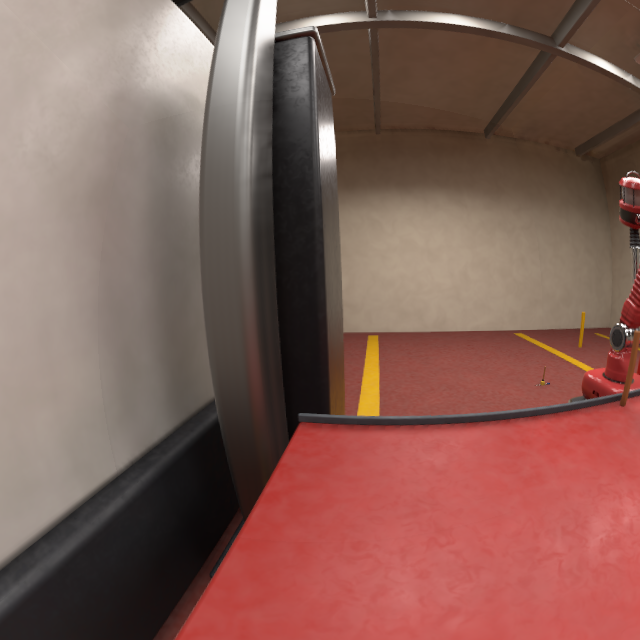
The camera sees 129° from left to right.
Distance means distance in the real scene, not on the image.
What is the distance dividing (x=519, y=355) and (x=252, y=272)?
4.49 meters

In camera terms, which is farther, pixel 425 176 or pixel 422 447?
pixel 425 176

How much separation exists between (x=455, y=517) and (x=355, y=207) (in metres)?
6.01

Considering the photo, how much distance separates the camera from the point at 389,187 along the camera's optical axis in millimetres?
5469

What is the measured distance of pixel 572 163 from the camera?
4.31 m

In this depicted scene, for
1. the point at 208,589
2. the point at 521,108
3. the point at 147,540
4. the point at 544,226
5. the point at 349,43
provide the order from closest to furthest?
the point at 208,589
the point at 147,540
the point at 349,43
the point at 521,108
the point at 544,226

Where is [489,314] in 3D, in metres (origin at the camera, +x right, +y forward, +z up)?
(3.732, 5.472, 0.121)

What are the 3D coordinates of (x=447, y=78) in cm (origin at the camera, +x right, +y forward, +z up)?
(209.6, 311.5, 397.0)

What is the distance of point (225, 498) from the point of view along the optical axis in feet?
3.87

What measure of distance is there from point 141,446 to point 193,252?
86.8cm

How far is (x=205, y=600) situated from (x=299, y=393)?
2.506ft

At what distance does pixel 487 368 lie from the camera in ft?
10.88

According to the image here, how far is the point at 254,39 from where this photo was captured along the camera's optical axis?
58.5 cm

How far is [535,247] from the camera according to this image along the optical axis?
498.7 centimetres

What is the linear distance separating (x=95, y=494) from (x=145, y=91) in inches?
57.82

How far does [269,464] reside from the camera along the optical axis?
31.58 inches

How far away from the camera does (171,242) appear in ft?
3.42

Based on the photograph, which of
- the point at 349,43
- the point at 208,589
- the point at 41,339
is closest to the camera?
the point at 208,589

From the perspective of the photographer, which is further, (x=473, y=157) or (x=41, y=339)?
(x=473, y=157)

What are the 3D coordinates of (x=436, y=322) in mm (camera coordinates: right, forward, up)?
(2506, 5745, -54)

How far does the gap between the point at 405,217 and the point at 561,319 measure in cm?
456.9

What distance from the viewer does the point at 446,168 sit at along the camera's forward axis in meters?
5.14
